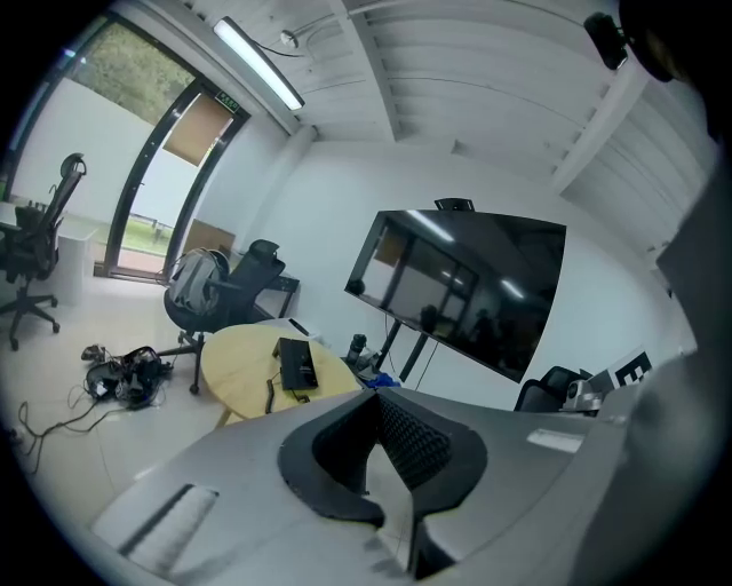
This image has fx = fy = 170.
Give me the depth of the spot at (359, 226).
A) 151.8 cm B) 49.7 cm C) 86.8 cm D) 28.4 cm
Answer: A)
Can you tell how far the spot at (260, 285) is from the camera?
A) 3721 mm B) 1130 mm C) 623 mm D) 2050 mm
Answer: B)
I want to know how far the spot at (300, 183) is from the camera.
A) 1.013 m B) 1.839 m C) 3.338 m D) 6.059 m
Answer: B)
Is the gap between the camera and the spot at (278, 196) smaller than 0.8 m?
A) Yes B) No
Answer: B)
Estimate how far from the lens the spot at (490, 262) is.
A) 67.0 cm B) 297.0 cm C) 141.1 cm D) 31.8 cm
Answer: A)
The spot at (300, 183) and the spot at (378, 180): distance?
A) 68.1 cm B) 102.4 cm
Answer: B)
